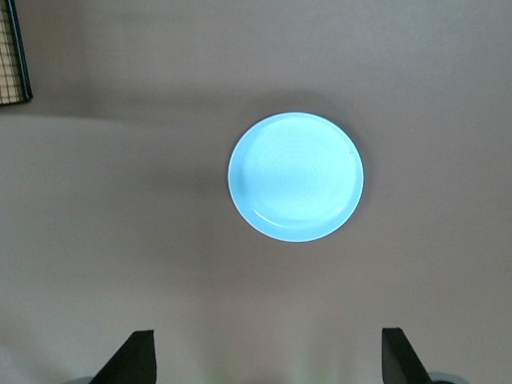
Q1. Side offset from my fingertips to the pale blue plate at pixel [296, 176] in inches?
A1. right: 0.7 inches

Q2. What's the along-axis gap between the gripper tips and the pale blue plate in inches?
A2. roughly 15.0 inches

